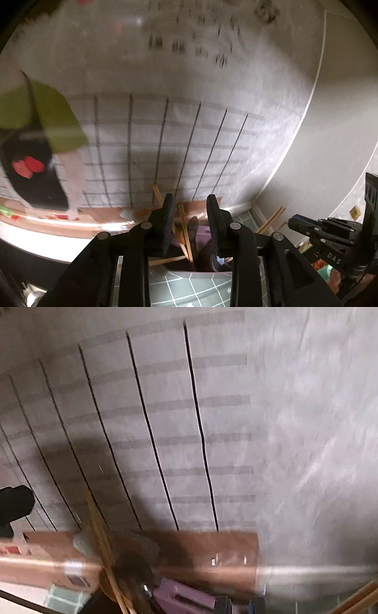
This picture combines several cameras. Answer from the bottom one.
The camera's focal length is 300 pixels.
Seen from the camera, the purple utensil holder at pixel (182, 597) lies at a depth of 243mm.
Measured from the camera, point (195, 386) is 213mm away.
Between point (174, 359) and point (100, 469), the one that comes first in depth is point (174, 359).
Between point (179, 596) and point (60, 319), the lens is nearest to point (60, 319).
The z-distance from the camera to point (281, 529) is 268mm.
